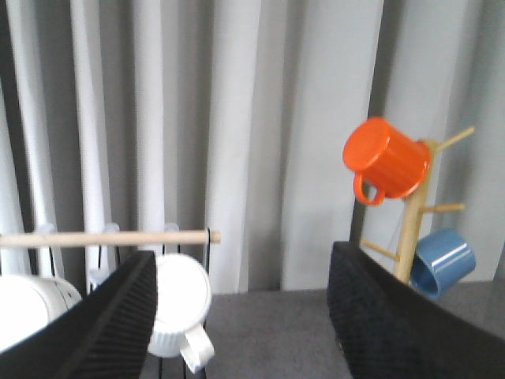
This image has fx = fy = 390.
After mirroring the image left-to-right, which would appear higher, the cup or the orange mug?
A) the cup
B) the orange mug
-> B
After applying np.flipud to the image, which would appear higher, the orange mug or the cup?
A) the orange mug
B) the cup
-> B
